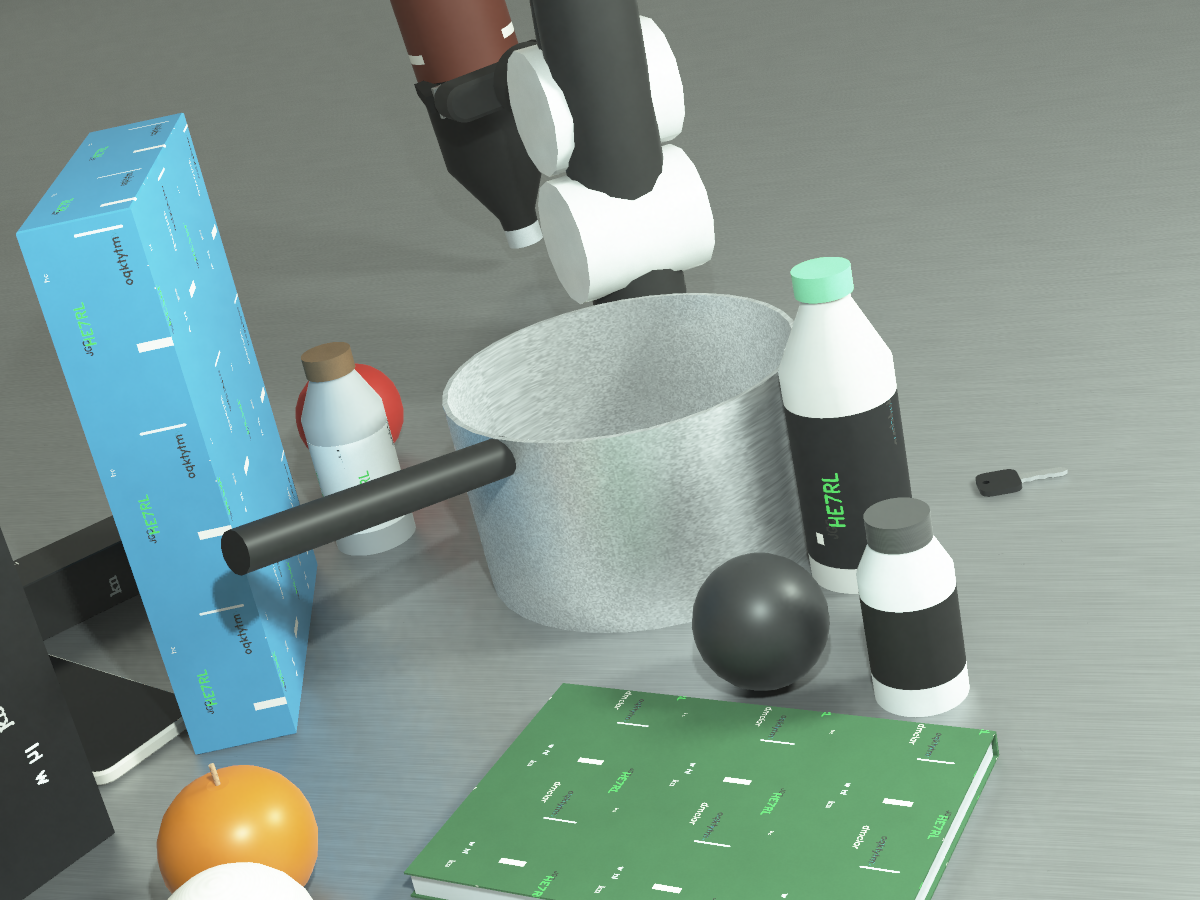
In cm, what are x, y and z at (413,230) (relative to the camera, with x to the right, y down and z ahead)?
(-17.8, -21.0, 171.6)

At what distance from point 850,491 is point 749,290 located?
0.49m

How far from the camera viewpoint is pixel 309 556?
1.08m

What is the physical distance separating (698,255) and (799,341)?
33.8cm

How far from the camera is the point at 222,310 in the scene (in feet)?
3.19

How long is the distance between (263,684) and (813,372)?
320 millimetres

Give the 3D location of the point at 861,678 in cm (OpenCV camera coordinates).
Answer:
(12.7, 11.1, 87.0)

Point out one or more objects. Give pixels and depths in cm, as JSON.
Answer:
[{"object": "bottle", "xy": [349, 439], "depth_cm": 106.7}, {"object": "ball", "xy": [760, 621], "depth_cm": 83.8}]

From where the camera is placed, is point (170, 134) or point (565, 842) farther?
point (170, 134)

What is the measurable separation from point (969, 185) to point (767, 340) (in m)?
0.55

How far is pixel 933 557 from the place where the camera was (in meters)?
0.81

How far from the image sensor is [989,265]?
4.384ft

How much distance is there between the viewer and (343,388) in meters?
1.06

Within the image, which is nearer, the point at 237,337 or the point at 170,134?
the point at 170,134

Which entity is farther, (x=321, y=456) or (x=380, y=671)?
(x=321, y=456)

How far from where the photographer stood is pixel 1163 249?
129.7 centimetres

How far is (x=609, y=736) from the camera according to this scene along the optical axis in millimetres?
843

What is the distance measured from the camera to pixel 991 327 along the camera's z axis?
1.23m
